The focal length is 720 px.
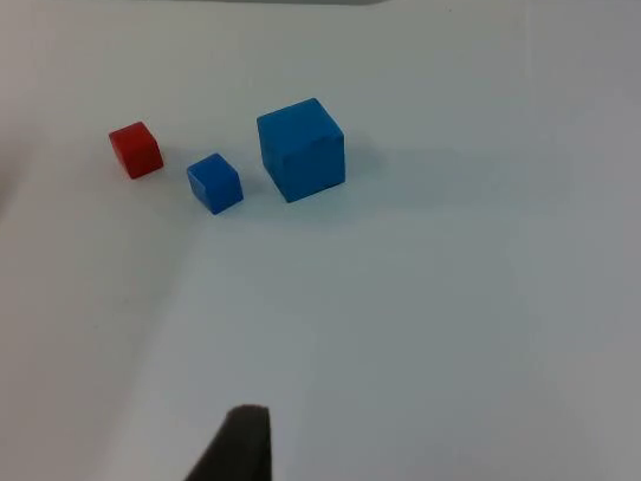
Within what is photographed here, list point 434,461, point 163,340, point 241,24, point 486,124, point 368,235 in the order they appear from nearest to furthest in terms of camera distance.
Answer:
point 434,461, point 163,340, point 368,235, point 486,124, point 241,24

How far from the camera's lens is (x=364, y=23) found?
2.313 feet

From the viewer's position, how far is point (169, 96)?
64.3cm

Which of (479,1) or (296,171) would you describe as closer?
(296,171)

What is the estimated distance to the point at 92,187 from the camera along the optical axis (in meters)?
0.569

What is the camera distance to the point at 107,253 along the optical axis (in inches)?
20.52

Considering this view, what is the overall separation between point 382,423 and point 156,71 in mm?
408

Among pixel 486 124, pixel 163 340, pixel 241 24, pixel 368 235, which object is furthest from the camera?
pixel 241 24

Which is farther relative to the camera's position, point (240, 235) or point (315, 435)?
point (240, 235)

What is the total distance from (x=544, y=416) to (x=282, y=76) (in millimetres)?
381

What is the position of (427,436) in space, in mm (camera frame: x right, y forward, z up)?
(61, 414, -113)

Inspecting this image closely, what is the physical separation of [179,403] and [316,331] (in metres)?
0.098

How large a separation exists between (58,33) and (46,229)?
0.895 ft

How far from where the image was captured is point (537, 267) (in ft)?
1.620

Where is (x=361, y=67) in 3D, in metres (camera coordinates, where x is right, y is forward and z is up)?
(0.037, 0.657, 0.156)

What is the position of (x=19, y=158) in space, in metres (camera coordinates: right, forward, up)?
(-0.249, 0.595, 0.067)

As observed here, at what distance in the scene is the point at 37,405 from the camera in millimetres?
439

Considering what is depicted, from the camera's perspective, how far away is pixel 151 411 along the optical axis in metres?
0.433

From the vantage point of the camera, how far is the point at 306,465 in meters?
0.406

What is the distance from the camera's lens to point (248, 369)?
0.450 m

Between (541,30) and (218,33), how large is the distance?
30.3 centimetres

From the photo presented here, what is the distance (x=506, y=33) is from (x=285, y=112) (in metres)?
0.260

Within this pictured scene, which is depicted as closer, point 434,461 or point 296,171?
point 434,461
